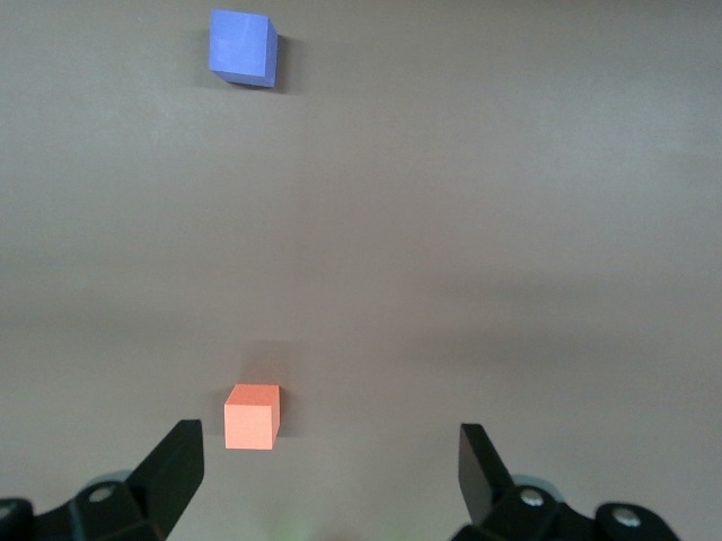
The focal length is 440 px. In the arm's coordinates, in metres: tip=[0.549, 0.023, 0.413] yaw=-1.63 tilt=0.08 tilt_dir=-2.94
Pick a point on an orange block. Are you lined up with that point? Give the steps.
Orange block: pixel (251, 416)
Spot straight below the gripper: (345, 256)
Offset right in the image ≈ -0.125 m
Offset up in the image ≈ -0.198 m
Image right, in the arm's axes = (cos(yaw), sin(yaw)) = (cos(-1.63), sin(-1.63)) = (-0.059, -0.998)
Image up, in the arm's axes = (-sin(yaw), cos(yaw)) = (0.998, -0.059)
Move = offset right × image right + offset up × image up = -0.125 × (-0.059, -0.998) + (-0.198) × (0.998, -0.059) = (-0.190, 0.136) m
New position = tip + move = (0.549, 0.023) + (-0.190, 0.136) = (0.359, 0.159) m
Distance to move = √((-0.190)² + 0.136²) = 0.234 m
Lined up (within 0.02 m)? 0.234 ≥ 0.02, so no
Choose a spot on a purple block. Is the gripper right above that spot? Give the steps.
Purple block: pixel (243, 46)
Spot straight below the gripper: (345, 256)
Offset right in the image ≈ -0.103 m
Offset up in the image ≈ 0.236 m
Image right, in the arm's axes = (cos(yaw), sin(yaw)) = (cos(-1.63), sin(-1.63)) = (-0.059, -0.998)
Image up, in the arm's axes = (-sin(yaw), cos(yaw)) = (0.998, -0.059)
Move = offset right × image right + offset up × image up = -0.103 × (-0.059, -0.998) + 0.236 × (0.998, -0.059) = (0.242, 0.089) m
New position = tip + move = (0.549, 0.023) + (0.242, 0.089) = (0.791, 0.112) m
Distance to move = √(0.242² + 0.089²) = 0.258 m
Lined up (within 0.02 m)? 0.258 ≥ 0.02, so no
